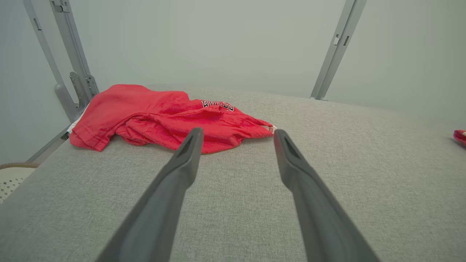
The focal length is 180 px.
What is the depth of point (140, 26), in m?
0.52
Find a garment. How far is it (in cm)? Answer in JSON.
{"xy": [151, 116], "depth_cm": 25.0}
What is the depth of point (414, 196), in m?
0.23
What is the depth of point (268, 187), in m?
0.22
